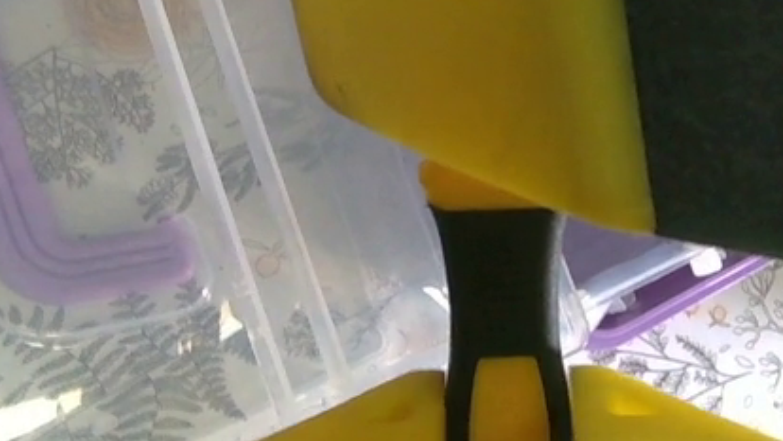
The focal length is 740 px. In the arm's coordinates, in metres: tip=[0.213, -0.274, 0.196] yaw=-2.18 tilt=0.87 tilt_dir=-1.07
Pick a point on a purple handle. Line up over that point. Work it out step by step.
Purple handle: pixel (50, 265)
Spot straight below the gripper: (514, 409)
Error right in the image ≈ -0.069 m
Error up in the image ≈ 0.037 m
Image right, in the arm's axes = (cos(yaw), sin(yaw)) = (cos(-2.18), sin(-2.18)) = (-0.572, -0.820)
Image up, in the arm's axes = (-sin(yaw), cos(yaw)) = (0.820, -0.572)
Move = error right × image right + error up × image up = -0.069 × (-0.572, -0.820) + 0.037 × (0.820, -0.572) = (0.070, 0.035) m
New position = tip + move = (0.213, -0.274) + (0.070, 0.035) = (0.283, -0.239) m
Length of the move = √(0.070² + 0.035²) = 0.078 m
Already lined up (within 0.02 m)? 0.078 ≥ 0.02, so no
